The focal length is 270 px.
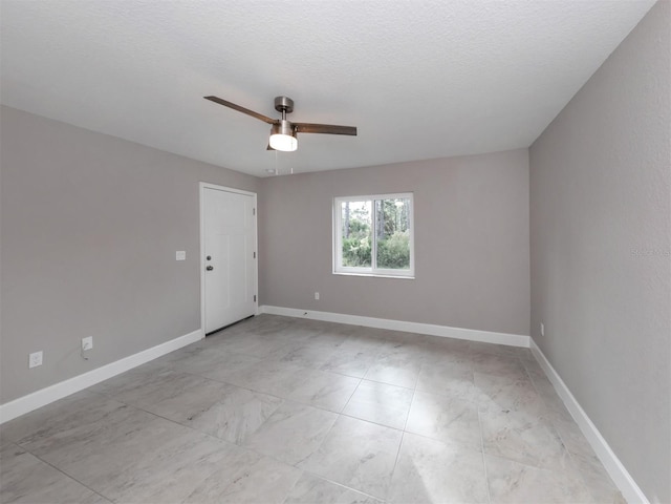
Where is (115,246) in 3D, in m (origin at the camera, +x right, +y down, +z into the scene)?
(-2.28, -0.06, 2.78)

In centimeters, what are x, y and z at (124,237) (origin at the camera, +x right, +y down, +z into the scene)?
(-224, -15, 285)

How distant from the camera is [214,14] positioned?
4.11 feet

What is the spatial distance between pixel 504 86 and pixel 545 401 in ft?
8.09

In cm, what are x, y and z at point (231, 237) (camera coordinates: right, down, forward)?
(-163, -22, 419)

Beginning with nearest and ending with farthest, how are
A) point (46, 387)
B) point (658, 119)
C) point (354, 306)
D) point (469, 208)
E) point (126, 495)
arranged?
point (658, 119)
point (126, 495)
point (46, 387)
point (469, 208)
point (354, 306)

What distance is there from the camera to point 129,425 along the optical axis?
2.00 m

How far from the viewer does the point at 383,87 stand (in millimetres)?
1879

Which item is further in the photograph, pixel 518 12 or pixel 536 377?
pixel 536 377

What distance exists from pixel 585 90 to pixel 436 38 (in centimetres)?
126

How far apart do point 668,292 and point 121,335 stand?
4.10m

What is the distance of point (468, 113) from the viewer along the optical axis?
7.54 ft

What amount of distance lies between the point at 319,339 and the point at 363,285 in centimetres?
105

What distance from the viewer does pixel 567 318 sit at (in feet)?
7.06

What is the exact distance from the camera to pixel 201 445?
1804mm

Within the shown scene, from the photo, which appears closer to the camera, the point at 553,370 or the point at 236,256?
the point at 553,370

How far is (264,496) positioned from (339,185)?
364cm

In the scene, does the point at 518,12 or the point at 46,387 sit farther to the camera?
the point at 46,387

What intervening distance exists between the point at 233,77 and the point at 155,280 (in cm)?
250

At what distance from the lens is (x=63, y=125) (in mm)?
2400

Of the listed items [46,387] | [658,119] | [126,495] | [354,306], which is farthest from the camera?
[354,306]

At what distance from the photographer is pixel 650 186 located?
1.26 m

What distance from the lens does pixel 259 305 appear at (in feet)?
15.7
